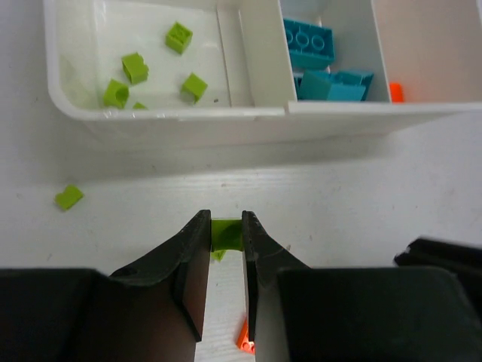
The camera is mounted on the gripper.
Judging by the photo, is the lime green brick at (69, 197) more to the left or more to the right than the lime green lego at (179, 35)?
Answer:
left
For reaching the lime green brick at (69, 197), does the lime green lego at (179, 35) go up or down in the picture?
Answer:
down
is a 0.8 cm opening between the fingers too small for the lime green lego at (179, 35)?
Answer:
yes
